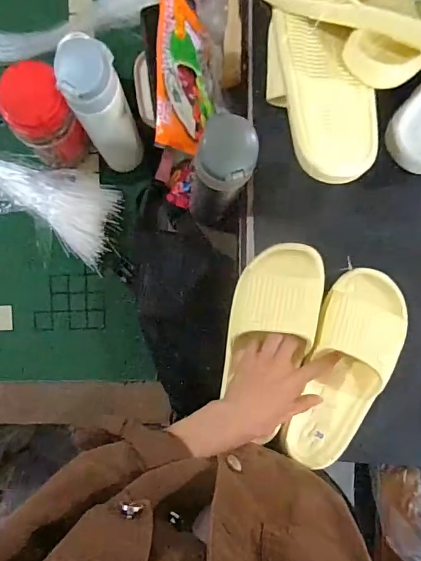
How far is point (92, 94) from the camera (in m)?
0.511
